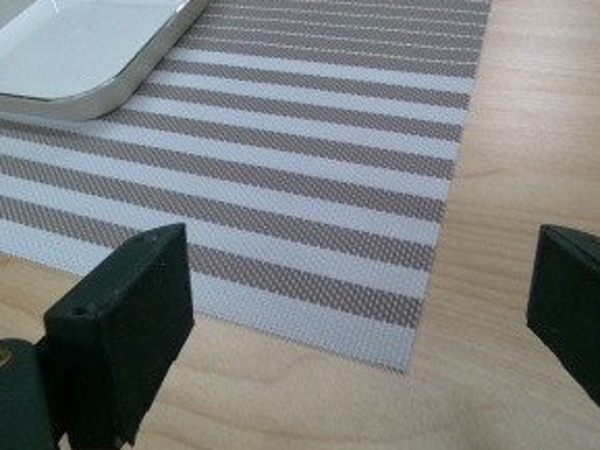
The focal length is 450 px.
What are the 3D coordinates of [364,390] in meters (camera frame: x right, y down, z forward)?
(0.020, 0.051, 0.138)

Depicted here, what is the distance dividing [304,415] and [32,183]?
0.17 meters

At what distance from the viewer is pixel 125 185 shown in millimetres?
208

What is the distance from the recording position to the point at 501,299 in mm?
149

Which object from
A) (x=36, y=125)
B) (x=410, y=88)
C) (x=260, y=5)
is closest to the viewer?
(x=410, y=88)

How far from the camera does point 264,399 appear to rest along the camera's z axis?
0.466ft

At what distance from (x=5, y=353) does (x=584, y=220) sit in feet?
0.58

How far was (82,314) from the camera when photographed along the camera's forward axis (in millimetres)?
67

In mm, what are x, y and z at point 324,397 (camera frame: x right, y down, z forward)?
(8, 53, 139)

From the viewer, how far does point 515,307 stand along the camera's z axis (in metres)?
0.15

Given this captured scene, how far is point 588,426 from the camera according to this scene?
0.12 meters

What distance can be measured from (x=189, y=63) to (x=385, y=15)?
0.380 ft

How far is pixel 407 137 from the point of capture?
7.82 inches

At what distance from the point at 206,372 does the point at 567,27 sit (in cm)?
24.3

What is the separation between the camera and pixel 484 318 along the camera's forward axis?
146mm

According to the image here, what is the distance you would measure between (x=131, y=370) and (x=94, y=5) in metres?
0.33

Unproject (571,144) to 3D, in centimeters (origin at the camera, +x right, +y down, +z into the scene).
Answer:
(11.5, -3.4, 18.4)

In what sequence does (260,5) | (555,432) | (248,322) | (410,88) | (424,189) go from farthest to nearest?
(260,5) > (410,88) > (424,189) > (248,322) > (555,432)

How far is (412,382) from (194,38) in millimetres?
234

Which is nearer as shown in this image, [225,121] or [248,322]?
[248,322]

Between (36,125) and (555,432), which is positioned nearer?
(555,432)

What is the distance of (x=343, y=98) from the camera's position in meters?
0.22
